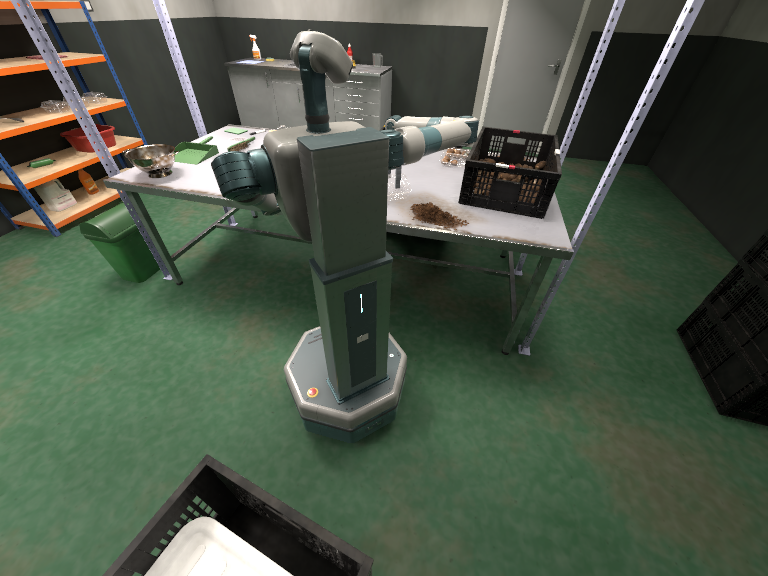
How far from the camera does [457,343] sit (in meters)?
1.954

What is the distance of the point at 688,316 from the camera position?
7.108ft

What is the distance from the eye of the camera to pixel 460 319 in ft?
6.900

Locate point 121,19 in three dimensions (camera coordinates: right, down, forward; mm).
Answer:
(-2686, -2747, 3293)

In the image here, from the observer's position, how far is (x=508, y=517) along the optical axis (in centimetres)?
129.4

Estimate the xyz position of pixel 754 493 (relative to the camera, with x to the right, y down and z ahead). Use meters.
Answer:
(1.585, 0.879, 1.377)

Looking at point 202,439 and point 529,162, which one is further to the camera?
point 529,162

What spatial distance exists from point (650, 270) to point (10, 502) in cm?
394.8

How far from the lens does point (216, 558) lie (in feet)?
2.094

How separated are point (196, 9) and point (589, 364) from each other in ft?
19.048

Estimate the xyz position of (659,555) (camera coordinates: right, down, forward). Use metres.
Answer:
(1.039, 1.009, 1.214)

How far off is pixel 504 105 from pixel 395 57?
155.7cm

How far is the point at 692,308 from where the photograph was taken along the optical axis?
2226 mm

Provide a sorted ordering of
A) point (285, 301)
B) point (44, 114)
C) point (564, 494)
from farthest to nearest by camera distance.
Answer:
point (44, 114), point (285, 301), point (564, 494)

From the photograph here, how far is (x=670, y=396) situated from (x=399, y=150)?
6.297 feet

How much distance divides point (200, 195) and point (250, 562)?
1583 millimetres

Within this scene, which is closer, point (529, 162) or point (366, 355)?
point (366, 355)

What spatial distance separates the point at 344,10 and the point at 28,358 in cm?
469.0

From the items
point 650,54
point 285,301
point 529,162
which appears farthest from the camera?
point 650,54

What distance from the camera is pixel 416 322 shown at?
2075mm

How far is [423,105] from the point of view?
4.461m

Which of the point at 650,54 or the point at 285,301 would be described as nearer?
the point at 285,301

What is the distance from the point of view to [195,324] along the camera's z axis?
79.70 inches
